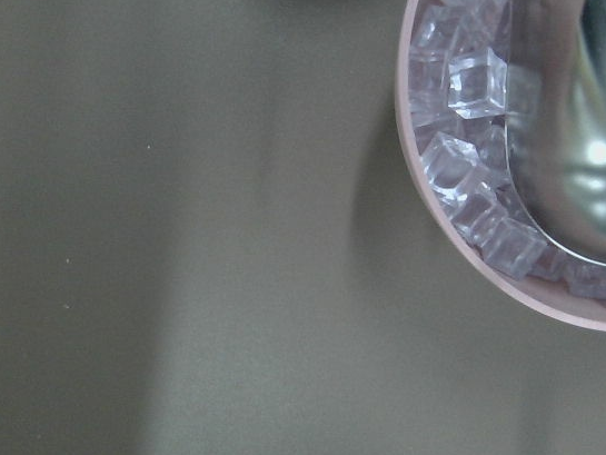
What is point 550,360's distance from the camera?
1.011 ft

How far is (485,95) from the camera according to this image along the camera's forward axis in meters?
0.23

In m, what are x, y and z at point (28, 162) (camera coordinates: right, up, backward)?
(-0.147, 0.035, -0.279)

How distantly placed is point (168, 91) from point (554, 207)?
7.95 inches

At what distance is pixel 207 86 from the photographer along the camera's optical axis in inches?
11.12

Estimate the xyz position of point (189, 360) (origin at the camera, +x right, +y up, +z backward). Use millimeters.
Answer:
(-64, -76, -293)

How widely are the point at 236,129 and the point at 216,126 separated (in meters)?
0.01

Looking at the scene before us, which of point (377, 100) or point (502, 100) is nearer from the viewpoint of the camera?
point (502, 100)

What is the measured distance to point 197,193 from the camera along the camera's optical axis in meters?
0.29

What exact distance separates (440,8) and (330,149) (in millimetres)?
94

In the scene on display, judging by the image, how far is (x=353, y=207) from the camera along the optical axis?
0.29 meters

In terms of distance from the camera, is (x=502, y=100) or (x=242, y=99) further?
(x=242, y=99)

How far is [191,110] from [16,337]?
0.517 feet

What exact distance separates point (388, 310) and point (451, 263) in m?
0.05

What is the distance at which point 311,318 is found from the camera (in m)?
0.30

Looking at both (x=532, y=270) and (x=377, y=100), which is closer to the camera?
(x=532, y=270)

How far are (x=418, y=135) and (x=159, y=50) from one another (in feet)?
0.49

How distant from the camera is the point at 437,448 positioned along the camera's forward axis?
0.31m

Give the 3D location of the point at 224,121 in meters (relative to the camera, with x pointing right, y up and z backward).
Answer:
(-0.043, 0.058, -0.285)

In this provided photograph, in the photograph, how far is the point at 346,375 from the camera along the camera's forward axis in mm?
300

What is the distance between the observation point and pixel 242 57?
0.927 ft
